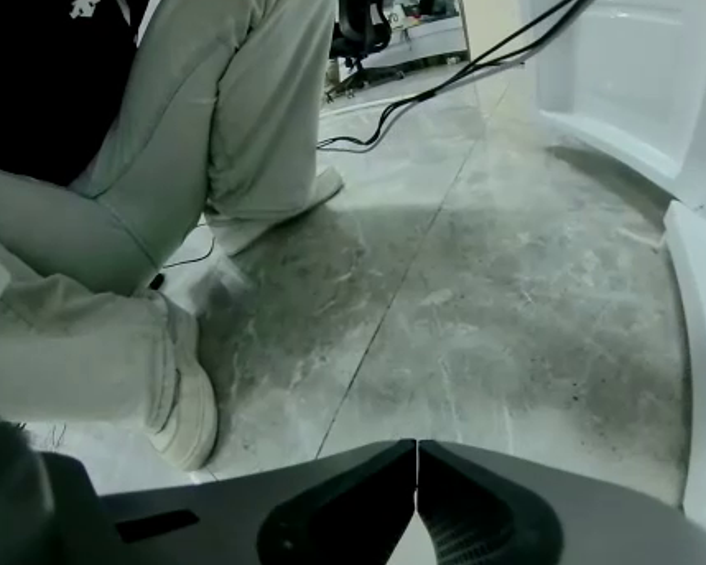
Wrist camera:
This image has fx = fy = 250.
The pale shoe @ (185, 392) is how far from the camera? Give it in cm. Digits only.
25.0
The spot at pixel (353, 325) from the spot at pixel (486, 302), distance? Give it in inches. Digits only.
5.2
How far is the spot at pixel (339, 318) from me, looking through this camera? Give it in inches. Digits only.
10.4
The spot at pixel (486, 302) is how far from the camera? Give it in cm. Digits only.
19.9
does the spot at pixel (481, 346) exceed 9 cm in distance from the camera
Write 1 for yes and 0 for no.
1
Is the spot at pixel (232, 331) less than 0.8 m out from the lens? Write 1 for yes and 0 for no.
1
